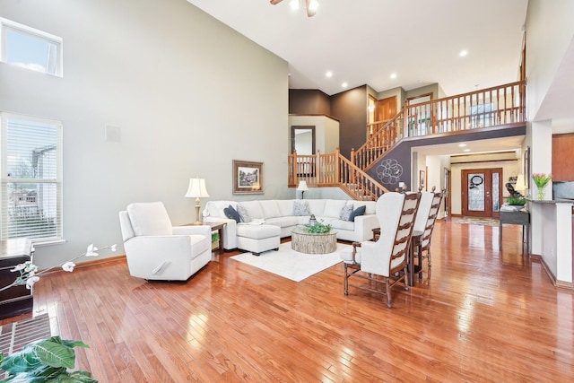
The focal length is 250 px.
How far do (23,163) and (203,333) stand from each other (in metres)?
3.56

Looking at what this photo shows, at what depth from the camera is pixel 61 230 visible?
3.61 meters

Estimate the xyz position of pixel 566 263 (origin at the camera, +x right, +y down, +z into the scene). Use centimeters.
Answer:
(338, 87, 299)

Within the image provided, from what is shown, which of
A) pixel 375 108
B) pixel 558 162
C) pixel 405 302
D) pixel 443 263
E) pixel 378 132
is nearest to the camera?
pixel 405 302

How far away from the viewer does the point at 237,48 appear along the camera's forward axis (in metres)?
6.05

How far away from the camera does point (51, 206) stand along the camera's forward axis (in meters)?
3.57

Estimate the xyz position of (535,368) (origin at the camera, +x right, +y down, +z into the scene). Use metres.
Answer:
(1.67, 1.18, 1.66)

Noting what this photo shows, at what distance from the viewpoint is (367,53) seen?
6.95 meters

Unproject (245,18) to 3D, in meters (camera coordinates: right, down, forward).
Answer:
(-0.94, -3.90, 5.56)

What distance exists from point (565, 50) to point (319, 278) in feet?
11.1

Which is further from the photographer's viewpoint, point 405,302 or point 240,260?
point 240,260

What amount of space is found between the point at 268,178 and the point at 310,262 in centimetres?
340

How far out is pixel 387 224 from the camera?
2.45 m

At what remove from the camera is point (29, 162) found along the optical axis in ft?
11.2

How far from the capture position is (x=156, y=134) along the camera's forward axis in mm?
4621

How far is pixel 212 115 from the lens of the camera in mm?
5508

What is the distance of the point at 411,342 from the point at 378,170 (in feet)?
20.9

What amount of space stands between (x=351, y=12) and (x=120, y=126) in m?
5.12

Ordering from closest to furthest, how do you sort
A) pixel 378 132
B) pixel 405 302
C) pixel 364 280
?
1. pixel 405 302
2. pixel 364 280
3. pixel 378 132

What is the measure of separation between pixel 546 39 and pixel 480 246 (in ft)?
12.3

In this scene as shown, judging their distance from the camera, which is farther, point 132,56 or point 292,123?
point 292,123

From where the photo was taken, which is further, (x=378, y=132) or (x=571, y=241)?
(x=378, y=132)

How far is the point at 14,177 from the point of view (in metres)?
3.32
